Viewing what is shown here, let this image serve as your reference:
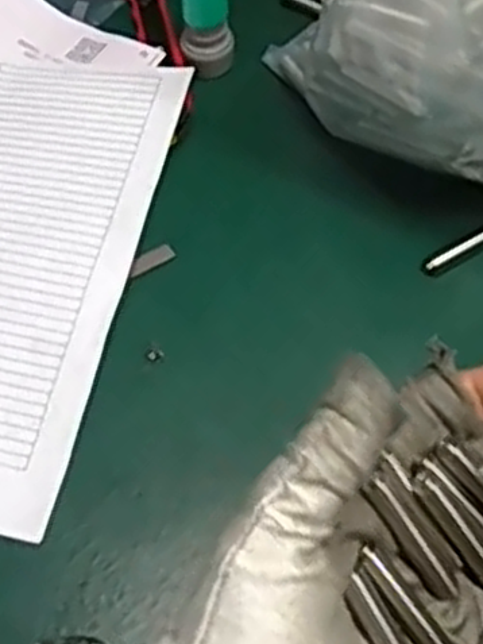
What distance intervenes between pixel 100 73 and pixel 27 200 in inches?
2.97

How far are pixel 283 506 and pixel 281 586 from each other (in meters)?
0.018

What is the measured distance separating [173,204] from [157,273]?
3.7 cm

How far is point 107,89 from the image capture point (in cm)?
43.0

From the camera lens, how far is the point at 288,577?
25.2cm

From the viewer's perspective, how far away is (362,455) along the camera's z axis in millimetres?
255

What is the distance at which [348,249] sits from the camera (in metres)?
0.424

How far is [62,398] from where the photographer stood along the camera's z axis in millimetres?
365

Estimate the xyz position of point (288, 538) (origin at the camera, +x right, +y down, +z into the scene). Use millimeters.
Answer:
(11, 52, 253)

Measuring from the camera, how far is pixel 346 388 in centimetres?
25.6

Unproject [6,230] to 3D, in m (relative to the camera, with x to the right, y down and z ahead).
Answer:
(-0.098, -0.038, 0.400)

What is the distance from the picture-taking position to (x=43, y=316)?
379mm

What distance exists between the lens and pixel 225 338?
393mm

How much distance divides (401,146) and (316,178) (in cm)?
6.4

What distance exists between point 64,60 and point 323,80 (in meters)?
0.130

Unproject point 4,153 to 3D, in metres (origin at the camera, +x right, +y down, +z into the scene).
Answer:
(-0.106, -0.075, 0.423)

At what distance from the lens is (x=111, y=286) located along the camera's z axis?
14.97 inches
